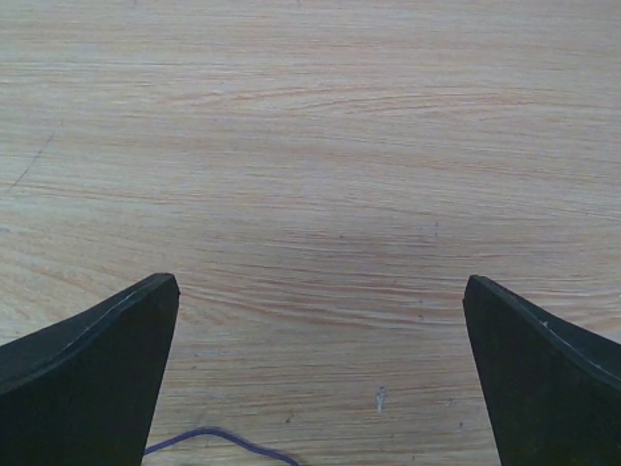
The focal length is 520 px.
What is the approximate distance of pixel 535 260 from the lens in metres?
0.238

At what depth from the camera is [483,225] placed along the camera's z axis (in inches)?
9.72

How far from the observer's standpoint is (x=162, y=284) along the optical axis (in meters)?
0.137

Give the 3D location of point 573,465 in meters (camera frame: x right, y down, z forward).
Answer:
(0.044, 0.039, 0.085)

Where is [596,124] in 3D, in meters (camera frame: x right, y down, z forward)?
(0.162, -0.061, 0.284)

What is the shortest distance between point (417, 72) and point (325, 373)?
0.184 meters

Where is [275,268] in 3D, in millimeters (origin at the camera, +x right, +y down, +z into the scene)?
(-15, 16, 231)

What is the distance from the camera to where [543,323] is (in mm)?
104

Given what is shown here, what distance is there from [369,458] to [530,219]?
0.448 feet

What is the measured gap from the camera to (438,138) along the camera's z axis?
27.4 cm

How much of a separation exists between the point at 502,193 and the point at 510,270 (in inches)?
1.71

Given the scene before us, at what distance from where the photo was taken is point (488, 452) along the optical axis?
0.639 feet

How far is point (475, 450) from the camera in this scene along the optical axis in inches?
7.67

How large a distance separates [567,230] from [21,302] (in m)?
0.247

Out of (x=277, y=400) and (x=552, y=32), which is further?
(x=552, y=32)

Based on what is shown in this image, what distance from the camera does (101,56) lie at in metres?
0.295

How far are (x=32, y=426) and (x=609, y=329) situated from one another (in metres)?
0.224

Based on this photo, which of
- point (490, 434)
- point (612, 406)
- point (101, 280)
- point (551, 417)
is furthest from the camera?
point (101, 280)

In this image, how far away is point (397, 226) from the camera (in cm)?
24.5

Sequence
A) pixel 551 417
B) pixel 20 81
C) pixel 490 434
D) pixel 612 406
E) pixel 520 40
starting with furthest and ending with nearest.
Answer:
pixel 520 40
pixel 20 81
pixel 490 434
pixel 551 417
pixel 612 406

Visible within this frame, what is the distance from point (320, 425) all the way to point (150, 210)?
123 millimetres

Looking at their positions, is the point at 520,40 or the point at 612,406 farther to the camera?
the point at 520,40

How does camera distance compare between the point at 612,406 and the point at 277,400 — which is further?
the point at 277,400
